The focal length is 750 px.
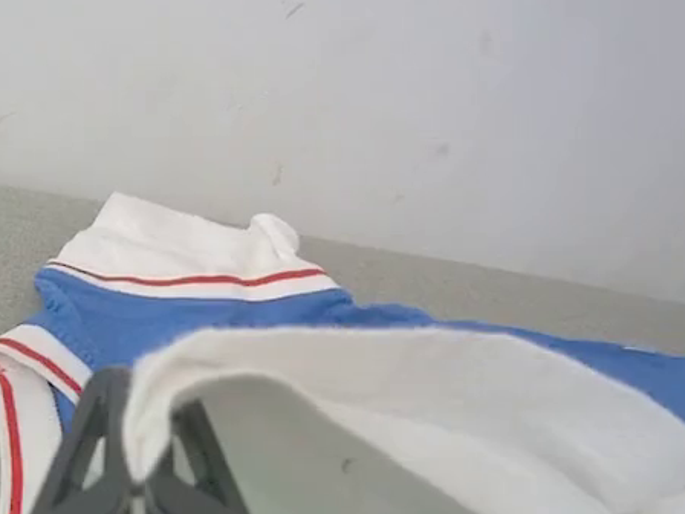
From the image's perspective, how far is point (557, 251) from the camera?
73.9 cm

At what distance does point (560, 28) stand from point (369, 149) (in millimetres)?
160

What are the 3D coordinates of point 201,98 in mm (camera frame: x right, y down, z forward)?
(-109, -123, 585)

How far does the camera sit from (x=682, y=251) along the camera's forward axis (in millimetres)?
766

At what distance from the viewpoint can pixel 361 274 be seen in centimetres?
50.9

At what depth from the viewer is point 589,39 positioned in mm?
628

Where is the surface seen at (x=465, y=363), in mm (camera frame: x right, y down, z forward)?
(18, 17, 121)

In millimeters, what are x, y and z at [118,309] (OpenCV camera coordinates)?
(-114, 26, 371)

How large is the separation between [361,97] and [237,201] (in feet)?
0.42

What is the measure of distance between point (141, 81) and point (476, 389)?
50.1 centimetres

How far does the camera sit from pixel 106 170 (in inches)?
23.64

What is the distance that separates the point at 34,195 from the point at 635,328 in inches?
16.56

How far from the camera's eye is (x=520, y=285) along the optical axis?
1.881 feet

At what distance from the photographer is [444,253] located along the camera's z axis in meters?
0.71

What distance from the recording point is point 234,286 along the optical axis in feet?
1.34

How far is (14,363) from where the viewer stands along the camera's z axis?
317 mm

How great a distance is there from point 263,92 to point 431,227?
199 mm

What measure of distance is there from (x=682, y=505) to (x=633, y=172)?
1.960ft
